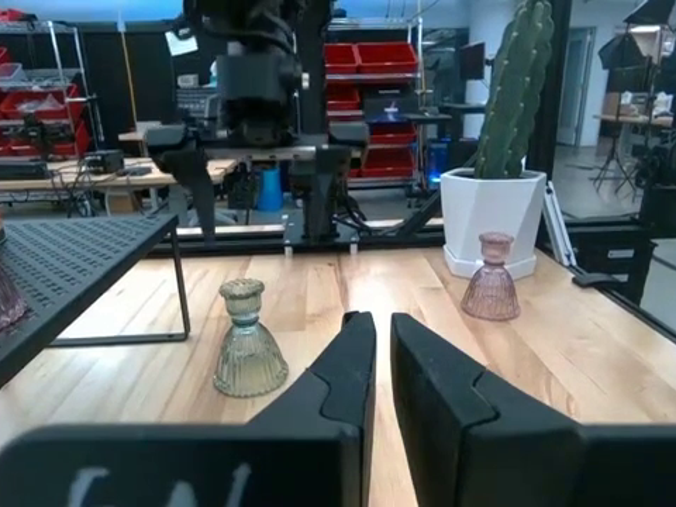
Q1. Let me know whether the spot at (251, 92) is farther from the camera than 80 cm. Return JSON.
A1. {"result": false}

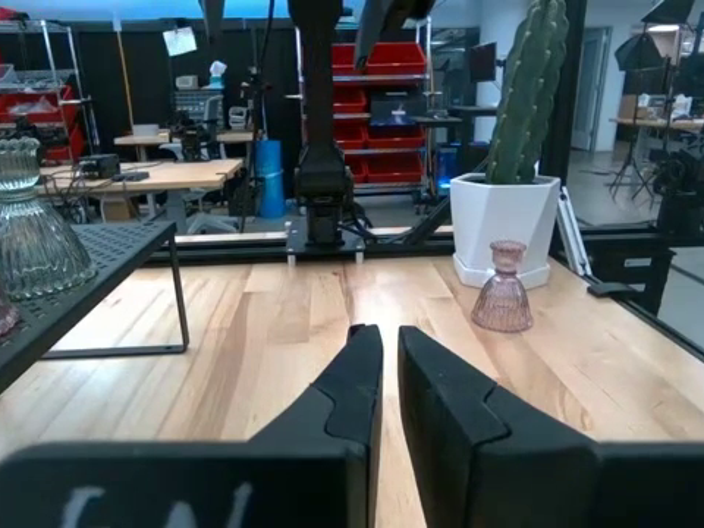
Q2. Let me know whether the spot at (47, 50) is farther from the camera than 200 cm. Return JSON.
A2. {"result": true}

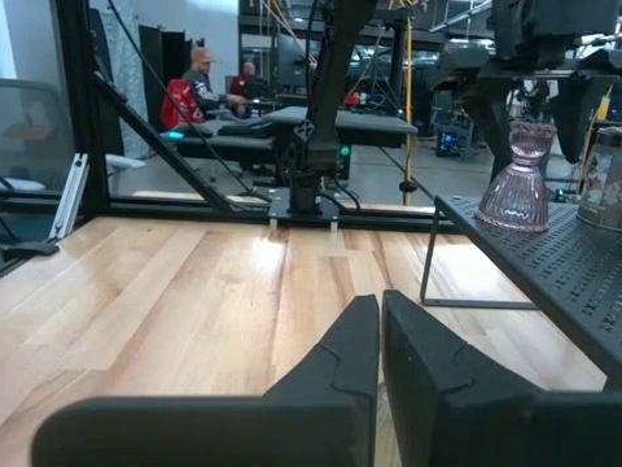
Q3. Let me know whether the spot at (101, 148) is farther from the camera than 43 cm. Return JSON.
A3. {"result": true}

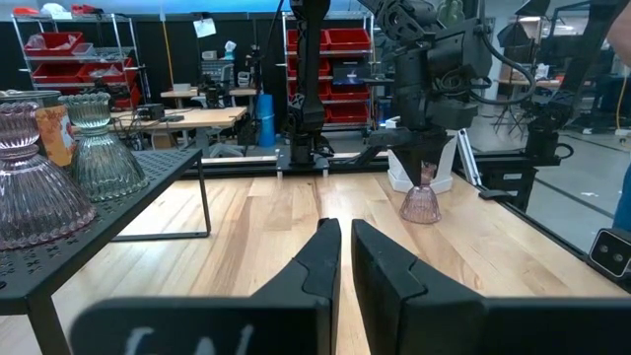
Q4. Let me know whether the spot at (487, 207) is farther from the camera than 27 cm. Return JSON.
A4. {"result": true}

